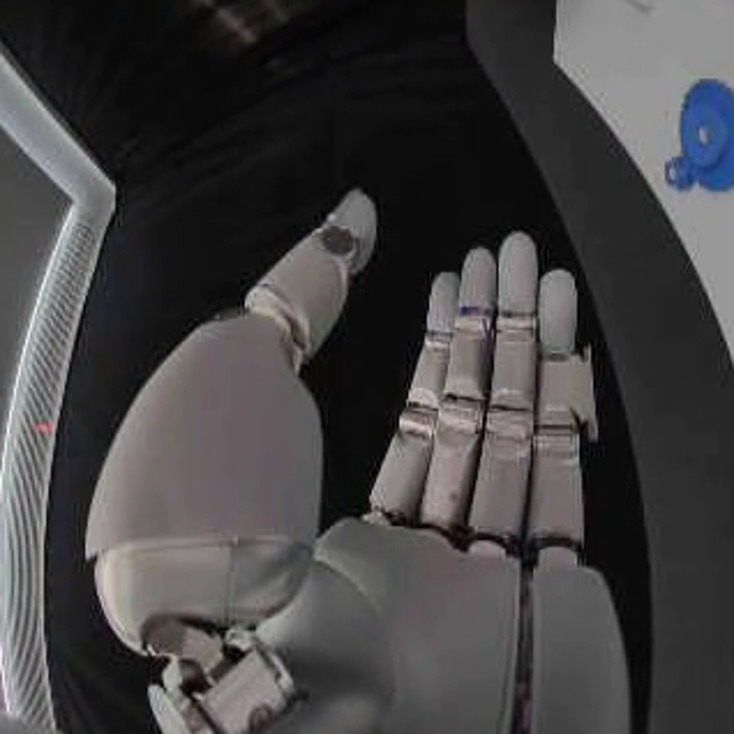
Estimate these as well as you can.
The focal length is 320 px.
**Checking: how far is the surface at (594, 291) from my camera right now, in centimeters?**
33.9 cm

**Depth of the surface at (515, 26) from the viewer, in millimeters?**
331 mm

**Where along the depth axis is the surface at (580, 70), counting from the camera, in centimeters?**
22.3 cm

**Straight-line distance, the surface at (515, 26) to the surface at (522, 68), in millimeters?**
55 mm

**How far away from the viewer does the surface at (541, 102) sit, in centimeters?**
35.0 cm

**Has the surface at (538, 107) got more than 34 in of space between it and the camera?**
Nope

